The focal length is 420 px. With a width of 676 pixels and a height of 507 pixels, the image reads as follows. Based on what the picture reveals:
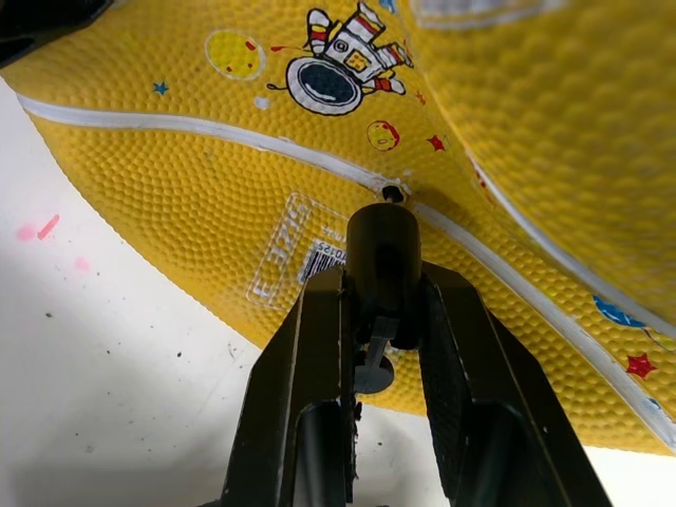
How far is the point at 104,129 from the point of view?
0.098m

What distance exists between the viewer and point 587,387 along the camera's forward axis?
0.090m

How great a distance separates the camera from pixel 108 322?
187 mm

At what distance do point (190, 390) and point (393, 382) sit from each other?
11.8cm

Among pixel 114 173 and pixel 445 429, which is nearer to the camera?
pixel 445 429

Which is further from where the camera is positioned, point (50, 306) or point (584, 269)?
point (50, 306)

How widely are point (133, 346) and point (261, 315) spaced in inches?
4.15

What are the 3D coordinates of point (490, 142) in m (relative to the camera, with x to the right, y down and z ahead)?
(0.022, -0.016, 0.061)

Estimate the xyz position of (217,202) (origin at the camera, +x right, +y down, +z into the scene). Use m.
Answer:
(-0.032, -0.013, 0.109)

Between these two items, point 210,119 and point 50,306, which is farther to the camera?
point 50,306

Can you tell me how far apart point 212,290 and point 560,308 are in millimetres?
86

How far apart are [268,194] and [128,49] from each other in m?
0.045

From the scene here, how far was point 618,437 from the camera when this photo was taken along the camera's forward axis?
90mm

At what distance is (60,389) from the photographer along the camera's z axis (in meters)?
0.191

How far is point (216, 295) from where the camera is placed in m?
0.115

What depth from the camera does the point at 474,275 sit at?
0.099 metres

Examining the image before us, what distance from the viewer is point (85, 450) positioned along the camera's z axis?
0.632 ft
